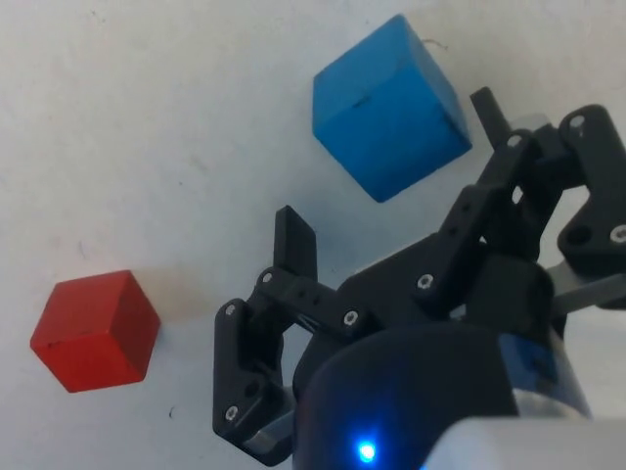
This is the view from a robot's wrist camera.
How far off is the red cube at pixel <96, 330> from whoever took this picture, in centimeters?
33.5 cm or so.
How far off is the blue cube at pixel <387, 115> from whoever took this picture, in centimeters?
24.2 cm or so.
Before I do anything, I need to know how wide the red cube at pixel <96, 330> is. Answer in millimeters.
Just about 79 mm.
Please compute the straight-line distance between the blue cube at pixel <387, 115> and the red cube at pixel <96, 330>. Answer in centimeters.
Around 20.4 cm.
